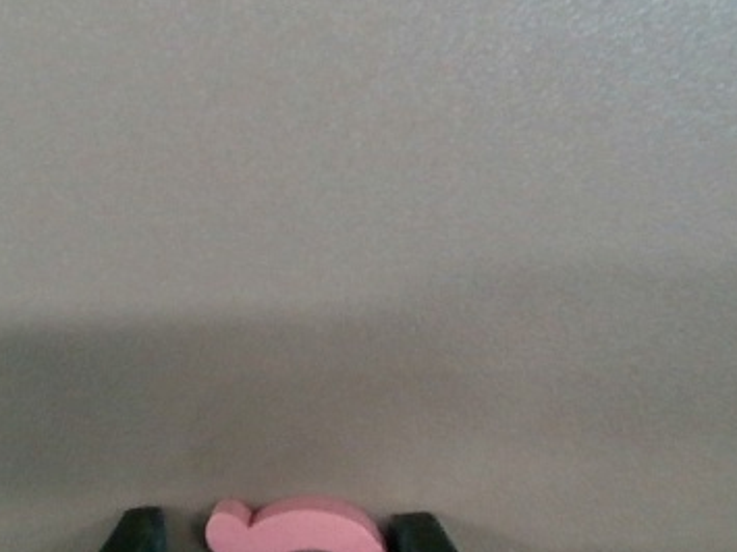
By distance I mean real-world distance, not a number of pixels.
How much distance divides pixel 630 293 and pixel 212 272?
0.243 ft

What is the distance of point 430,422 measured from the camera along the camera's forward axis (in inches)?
5.79

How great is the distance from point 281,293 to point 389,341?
2.1cm

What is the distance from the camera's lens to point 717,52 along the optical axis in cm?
13.7

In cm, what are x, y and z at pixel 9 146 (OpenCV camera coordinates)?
(-6.5, -2.3, 14.2)

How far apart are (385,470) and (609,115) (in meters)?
0.075

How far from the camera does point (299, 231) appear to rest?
0.143m

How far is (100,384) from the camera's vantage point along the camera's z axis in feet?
0.484

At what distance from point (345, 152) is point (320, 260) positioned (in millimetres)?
20

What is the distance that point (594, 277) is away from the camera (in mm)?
143

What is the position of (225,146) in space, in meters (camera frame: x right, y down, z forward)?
(-0.025, -0.023, 0.141)

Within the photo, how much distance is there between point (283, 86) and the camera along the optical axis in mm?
139

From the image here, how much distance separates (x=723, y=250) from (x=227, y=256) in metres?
0.087

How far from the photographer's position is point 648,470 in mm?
147

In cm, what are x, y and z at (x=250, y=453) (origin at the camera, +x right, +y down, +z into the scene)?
(-2.2, 3.3, 14.9)

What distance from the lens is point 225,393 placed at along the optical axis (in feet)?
0.483

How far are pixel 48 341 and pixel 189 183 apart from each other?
0.131ft

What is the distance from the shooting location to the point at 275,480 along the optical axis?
14.9 centimetres
